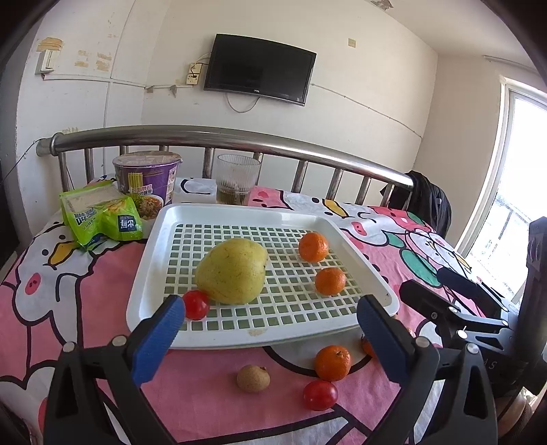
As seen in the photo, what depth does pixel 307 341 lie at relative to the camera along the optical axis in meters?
0.208

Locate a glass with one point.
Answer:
(238, 183)

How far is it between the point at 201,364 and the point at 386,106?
2178 mm

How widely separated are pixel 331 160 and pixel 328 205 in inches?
6.28

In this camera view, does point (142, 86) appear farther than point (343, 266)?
Yes

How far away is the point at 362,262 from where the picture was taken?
12.03 inches

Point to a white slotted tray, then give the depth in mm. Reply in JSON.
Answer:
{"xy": [150, 260], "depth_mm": 209}

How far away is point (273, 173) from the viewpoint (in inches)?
65.84

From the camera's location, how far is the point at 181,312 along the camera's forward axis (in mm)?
102

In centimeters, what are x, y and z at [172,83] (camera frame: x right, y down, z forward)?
(-72.4, -113.4, 112.5)

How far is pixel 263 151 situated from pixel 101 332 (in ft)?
1.856

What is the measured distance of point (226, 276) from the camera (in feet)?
0.593

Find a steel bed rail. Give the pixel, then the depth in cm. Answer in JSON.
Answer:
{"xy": [239, 139], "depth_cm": 53.5}

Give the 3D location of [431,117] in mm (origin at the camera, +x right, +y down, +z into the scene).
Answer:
(1732, -1279, 1483)

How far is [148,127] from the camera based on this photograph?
0.462m

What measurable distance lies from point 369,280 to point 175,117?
5.369ft

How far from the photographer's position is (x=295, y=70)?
1.179 m

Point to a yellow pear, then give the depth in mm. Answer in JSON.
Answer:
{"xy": [232, 272], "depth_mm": 181}

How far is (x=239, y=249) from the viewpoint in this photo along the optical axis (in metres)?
0.191

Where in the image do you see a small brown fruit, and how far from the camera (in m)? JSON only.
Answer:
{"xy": [253, 378], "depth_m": 0.144}

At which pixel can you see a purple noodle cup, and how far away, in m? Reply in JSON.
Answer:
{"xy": [148, 187], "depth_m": 0.297}

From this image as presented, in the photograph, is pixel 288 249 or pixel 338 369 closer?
pixel 338 369

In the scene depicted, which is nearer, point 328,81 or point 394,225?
point 394,225
